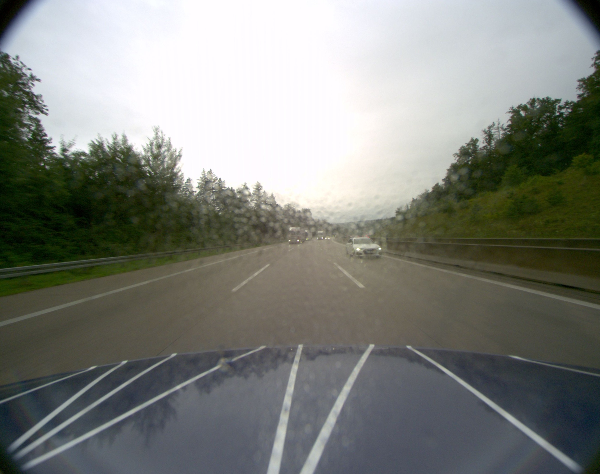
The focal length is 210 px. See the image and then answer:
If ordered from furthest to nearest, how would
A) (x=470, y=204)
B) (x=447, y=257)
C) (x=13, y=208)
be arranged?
(x=470, y=204), (x=13, y=208), (x=447, y=257)

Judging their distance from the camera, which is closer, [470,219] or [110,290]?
[110,290]

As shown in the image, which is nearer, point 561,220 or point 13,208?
point 13,208

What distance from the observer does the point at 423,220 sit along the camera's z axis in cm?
7183

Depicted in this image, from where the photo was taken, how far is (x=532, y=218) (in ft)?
101

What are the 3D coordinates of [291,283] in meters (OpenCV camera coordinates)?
(-0.36, 1.58, 7.59)

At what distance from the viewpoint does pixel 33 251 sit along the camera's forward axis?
11130mm

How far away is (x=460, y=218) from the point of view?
48427 millimetres

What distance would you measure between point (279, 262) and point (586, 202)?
1578 inches

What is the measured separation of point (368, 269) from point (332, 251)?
11.8 m

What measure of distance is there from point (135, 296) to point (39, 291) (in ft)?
13.5

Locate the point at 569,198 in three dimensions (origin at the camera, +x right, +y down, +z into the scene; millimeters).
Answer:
(37453, -5688, 29460)

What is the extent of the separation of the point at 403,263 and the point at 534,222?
32302mm

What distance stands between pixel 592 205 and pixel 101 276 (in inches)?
1870

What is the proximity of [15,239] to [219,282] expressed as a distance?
11221mm

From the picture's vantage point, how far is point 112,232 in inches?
611

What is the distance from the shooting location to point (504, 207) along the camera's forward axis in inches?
1561

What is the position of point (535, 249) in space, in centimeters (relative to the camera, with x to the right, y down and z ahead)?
(976, 40, 879)

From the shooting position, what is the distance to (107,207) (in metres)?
16.1

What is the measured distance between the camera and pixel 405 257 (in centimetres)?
1414

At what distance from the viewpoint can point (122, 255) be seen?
15076mm

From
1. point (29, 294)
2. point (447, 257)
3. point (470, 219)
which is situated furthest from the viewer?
point (470, 219)
